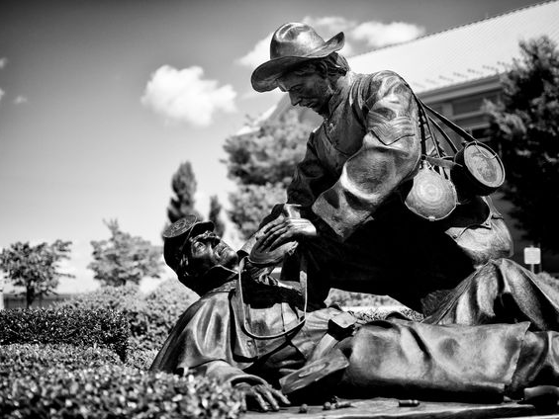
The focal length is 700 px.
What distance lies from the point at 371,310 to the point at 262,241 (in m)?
4.93

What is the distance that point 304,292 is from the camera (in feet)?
12.7

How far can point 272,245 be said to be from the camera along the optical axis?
12.2 ft

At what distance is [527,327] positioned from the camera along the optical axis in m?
3.42

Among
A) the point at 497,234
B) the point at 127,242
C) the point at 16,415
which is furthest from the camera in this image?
the point at 127,242

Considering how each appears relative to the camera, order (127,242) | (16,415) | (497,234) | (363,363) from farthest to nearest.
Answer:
(127,242) > (497,234) > (363,363) > (16,415)

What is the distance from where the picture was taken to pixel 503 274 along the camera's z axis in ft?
12.3

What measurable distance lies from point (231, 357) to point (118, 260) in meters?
15.0

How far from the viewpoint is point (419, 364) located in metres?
3.36

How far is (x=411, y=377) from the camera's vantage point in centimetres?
334

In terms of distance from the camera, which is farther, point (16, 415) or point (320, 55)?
point (320, 55)

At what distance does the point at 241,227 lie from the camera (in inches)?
906

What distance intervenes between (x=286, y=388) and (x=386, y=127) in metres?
1.50

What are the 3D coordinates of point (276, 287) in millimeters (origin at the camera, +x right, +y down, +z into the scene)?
(-17, 438, 3932)

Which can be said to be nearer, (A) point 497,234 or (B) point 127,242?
(A) point 497,234

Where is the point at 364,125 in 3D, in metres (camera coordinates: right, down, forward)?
(0.50, -0.49, 4.12)

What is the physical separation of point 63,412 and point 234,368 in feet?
3.22

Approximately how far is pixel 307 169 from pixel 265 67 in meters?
0.79

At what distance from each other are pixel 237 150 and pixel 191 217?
20.1 meters

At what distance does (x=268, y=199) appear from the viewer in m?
22.4

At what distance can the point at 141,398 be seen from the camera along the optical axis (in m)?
2.67

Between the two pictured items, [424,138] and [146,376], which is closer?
[146,376]

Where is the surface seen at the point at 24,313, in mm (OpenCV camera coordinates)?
(-3060, 1251, 8363)
